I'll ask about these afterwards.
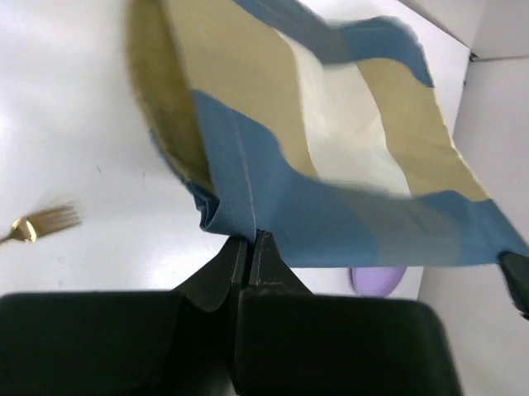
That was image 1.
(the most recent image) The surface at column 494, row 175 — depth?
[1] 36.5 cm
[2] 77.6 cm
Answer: 2
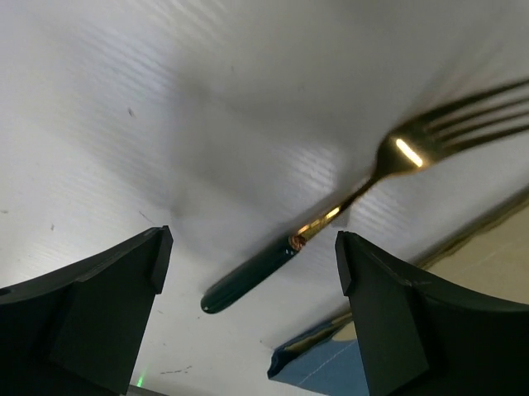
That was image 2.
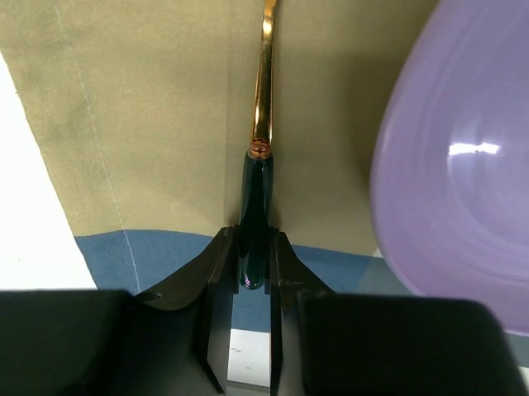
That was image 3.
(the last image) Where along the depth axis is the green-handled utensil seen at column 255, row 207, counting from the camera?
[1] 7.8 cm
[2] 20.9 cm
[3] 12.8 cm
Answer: 3
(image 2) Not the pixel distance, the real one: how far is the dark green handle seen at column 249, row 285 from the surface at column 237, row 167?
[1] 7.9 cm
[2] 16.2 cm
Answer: 1
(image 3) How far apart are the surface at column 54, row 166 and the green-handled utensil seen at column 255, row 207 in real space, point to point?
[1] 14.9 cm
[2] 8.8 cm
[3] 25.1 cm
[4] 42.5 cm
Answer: 2
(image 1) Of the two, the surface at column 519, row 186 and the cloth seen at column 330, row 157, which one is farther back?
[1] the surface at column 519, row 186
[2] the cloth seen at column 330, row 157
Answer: 1
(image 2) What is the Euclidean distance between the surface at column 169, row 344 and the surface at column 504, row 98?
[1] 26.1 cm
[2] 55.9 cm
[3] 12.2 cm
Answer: 1
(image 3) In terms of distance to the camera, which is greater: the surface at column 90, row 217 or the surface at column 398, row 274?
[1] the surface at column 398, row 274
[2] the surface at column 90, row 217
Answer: 2
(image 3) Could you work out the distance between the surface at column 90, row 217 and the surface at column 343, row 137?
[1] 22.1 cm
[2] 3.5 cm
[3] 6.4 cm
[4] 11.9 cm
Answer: 4
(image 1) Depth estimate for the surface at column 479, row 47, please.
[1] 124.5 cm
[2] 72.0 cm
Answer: 2
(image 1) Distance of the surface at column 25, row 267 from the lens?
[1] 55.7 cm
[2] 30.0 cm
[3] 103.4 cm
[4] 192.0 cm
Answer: 2
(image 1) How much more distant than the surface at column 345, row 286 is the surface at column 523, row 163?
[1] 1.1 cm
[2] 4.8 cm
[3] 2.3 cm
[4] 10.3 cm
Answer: 4
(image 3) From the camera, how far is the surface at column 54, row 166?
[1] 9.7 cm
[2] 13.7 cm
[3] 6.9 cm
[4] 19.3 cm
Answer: 2
